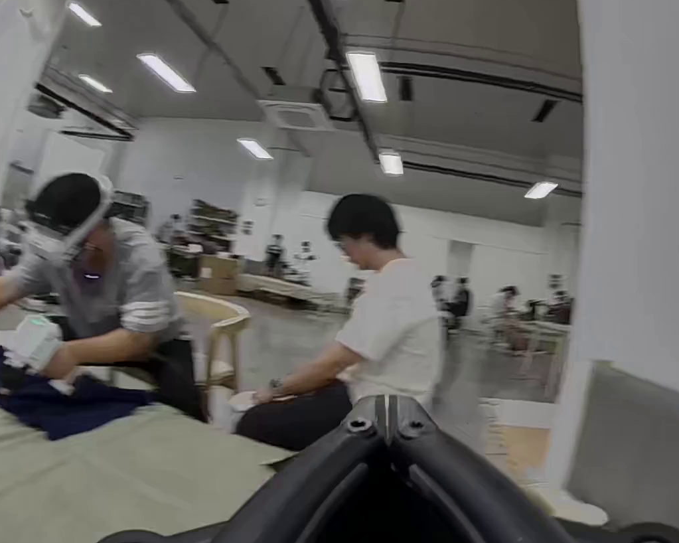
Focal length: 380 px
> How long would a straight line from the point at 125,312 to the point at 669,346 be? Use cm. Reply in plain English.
The estimated distance from the point at 669,346 to the point at 125,312 is 140.8 cm.
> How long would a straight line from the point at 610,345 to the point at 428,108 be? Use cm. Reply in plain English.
The estimated distance from the point at 428,108 to the point at 610,345 is 836.5 cm.
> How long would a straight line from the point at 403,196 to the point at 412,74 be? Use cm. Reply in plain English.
The estimated distance from the point at 412,74 to the point at 403,196 is 441.3 cm.
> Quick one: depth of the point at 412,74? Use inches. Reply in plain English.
The point at 412,74 lies at roughly 175.6 in from the camera.
